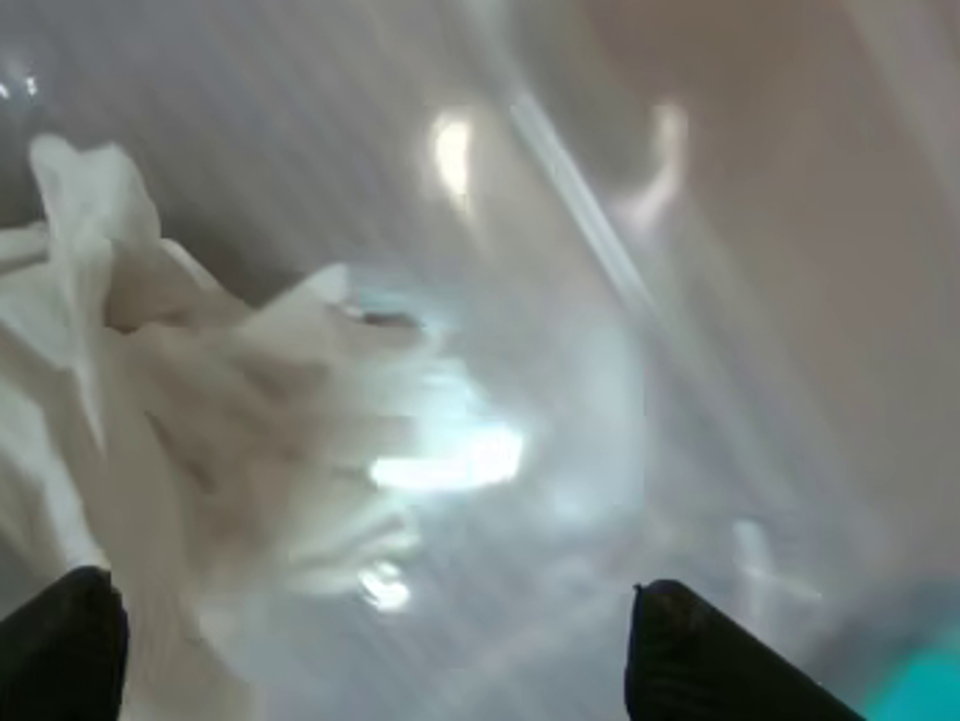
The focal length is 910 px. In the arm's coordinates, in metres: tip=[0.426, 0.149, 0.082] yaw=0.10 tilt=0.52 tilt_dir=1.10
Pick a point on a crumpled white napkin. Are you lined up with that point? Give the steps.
Crumpled white napkin: at (156, 420)
Going straight down, the gripper lands at: (249, 460)
Gap right in the picture ≈ -0.017 m
Gap up in the picture ≈ 0.009 m
Picture right, in the arm's axes = (cos(yaw), sin(yaw)) = (cos(0.10), sin(0.10)) = (0.995, 0.100)
Picture up, in the arm's axes = (-sin(yaw), cos(yaw)) = (-0.100, 0.995)
Move = gap right × picture right + gap up × picture up = -0.017 × (0.995, 0.100) + 0.009 × (-0.100, 0.995) = (-0.018, 0.007) m
Target = tip + move = (0.426, 0.149) + (-0.018, 0.007) = (0.408, 0.156) m
Length of the move = √((-0.018)² + 0.007²) = 0.019 m
Lined up (within 0.02 m)? 0.019 < 0.02, so yes
